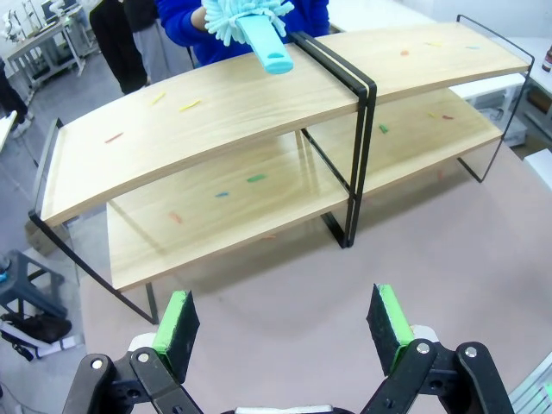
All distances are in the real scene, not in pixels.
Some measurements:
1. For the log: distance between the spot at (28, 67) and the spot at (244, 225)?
203.4 in
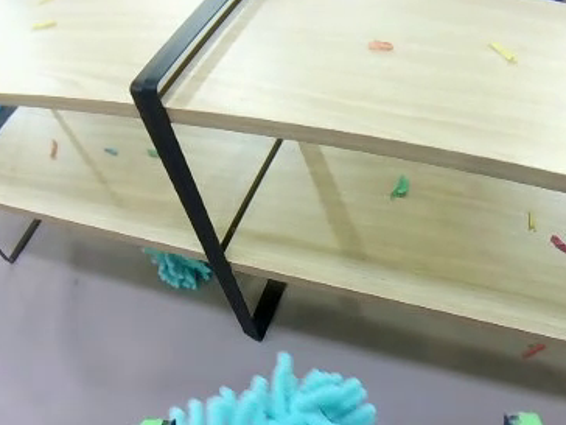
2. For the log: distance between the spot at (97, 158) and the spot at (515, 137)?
18.7 in
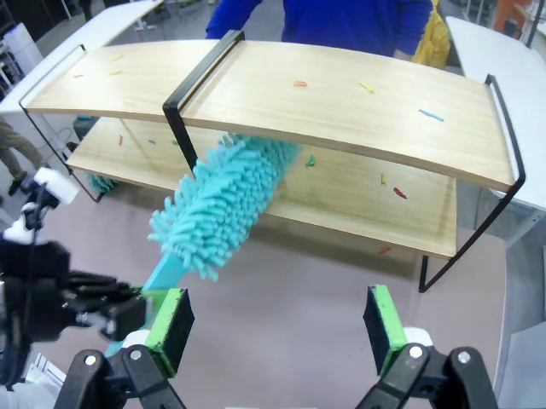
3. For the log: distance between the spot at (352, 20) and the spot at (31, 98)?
30.8 in
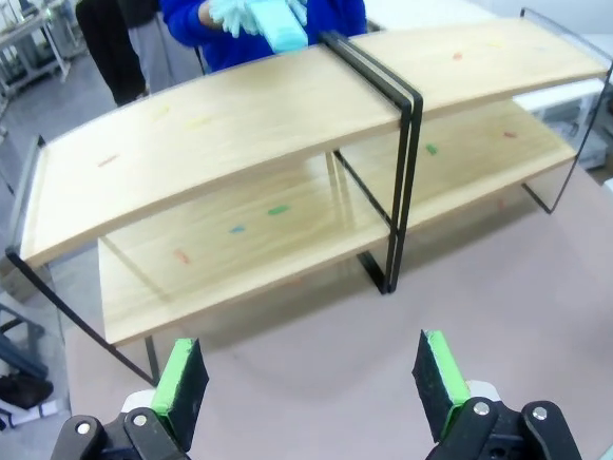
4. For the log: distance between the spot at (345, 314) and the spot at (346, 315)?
0.1 in
